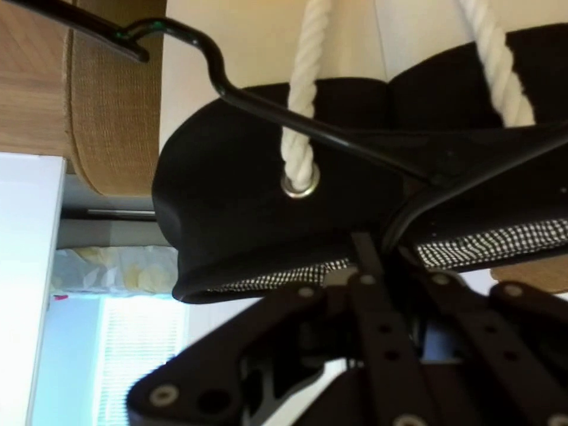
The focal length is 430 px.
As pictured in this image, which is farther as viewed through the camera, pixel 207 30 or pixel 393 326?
pixel 207 30

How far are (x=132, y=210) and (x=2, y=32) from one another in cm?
238.1

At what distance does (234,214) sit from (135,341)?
4015 millimetres

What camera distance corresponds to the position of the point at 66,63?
63.7cm

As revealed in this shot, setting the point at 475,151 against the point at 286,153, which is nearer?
the point at 475,151

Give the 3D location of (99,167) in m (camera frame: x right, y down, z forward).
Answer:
(-0.284, -0.071, 0.678)

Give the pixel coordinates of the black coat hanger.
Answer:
(354, 145)

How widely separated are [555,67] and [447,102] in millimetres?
56

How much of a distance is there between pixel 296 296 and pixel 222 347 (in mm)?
27

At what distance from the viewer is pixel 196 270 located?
0.258m

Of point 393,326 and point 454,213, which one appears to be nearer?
point 393,326

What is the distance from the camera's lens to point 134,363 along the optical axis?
383.7 centimetres

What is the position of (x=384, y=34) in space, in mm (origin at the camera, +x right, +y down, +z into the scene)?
(65, -115, 279)

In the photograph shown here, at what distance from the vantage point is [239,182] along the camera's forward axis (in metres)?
0.250

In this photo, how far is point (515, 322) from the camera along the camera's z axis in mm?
112

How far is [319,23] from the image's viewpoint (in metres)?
0.265

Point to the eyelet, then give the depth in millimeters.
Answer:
(299, 194), 226 millimeters

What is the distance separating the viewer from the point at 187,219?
0.274 m

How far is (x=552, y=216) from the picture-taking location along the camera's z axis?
194 millimetres
